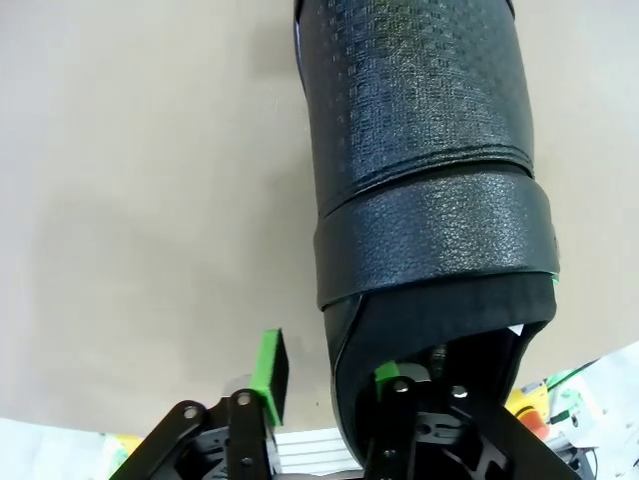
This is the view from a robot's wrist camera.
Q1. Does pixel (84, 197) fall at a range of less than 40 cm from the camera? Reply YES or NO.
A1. YES

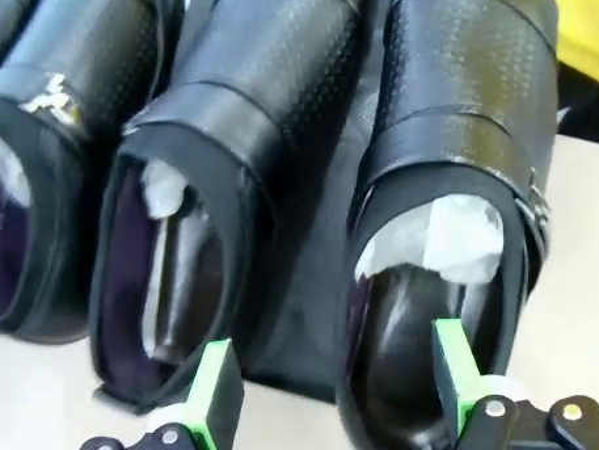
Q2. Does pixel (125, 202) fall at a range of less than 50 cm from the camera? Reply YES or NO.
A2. YES

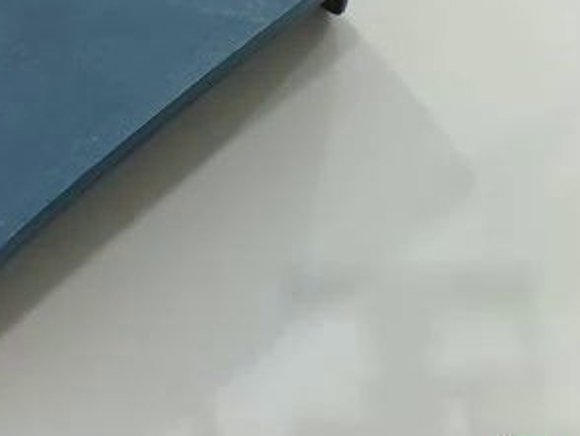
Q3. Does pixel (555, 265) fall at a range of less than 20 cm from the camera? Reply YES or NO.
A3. NO

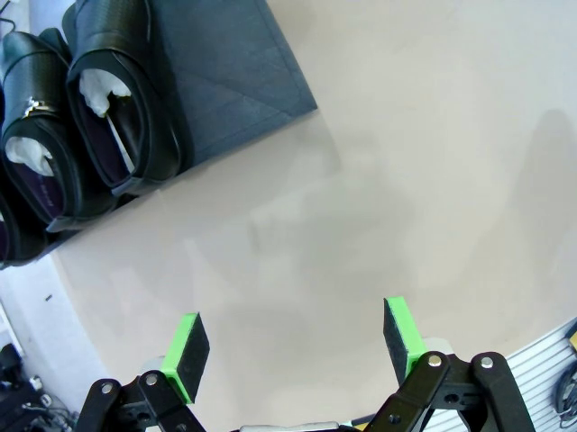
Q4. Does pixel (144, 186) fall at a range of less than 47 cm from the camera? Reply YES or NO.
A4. YES

